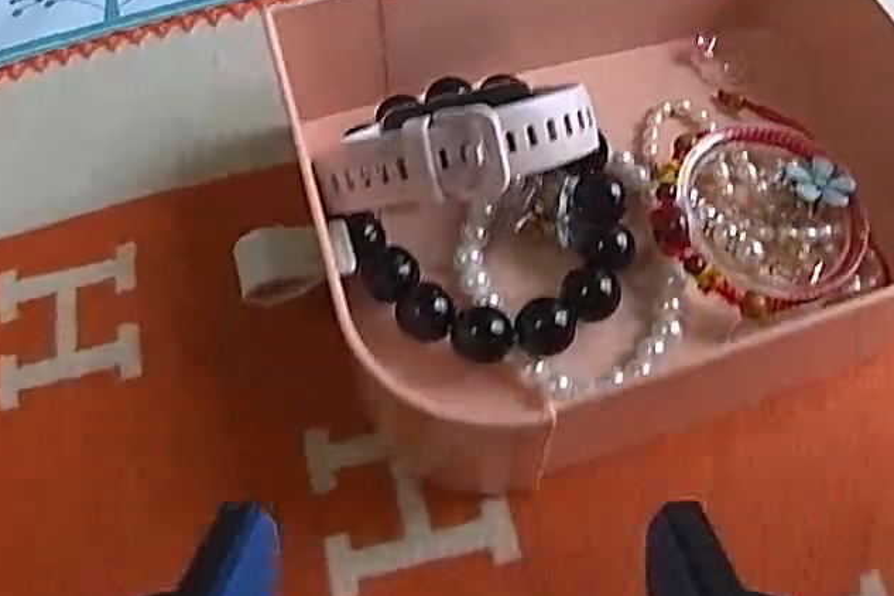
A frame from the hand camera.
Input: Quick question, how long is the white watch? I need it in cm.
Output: 6.8
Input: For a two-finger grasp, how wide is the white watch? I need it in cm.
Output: 2.1
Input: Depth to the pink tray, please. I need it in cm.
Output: 26.4
